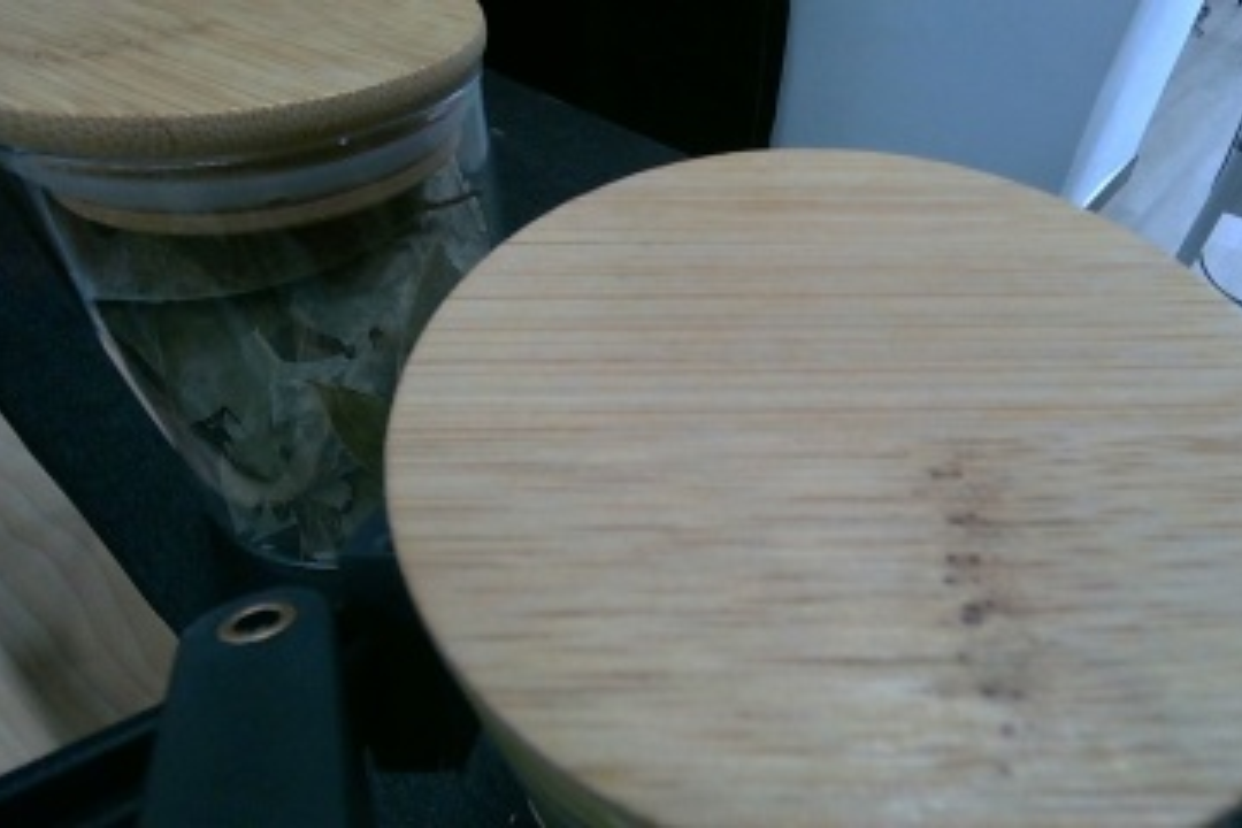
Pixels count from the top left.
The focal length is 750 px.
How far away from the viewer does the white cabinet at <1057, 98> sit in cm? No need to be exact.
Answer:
147
